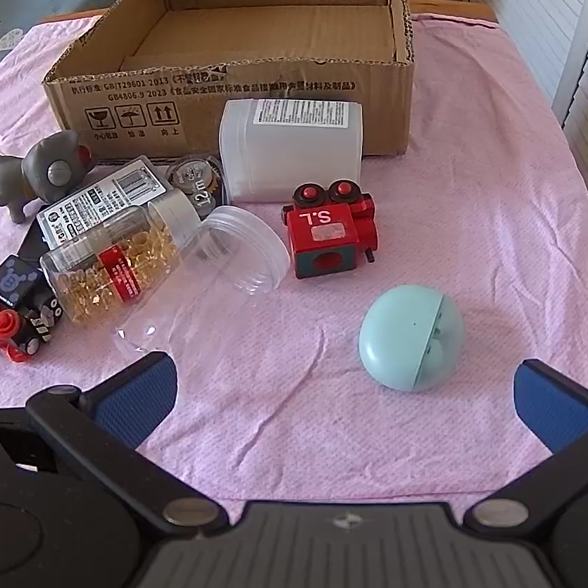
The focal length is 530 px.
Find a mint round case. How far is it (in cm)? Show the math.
Pixel: (411, 337)
Opposite edges: (360, 328), (462, 348)
Apparent span = √((462 − 360)² + (348 − 328)²) = 104 px
Actual span ≈ 5.3 cm
Depth = focal length × actual span ÷ apparent span = 530 × 5.3 ÷ 104 = 27.0 cm
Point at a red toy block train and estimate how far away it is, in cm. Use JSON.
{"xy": [334, 232], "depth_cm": 29.0}
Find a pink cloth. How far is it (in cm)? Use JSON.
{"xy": [492, 193], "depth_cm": 34.8}
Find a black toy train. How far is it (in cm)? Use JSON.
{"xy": [13, 309], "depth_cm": 25.2}
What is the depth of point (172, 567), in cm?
4.5
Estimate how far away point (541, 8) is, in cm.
88.4
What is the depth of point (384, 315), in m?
0.264
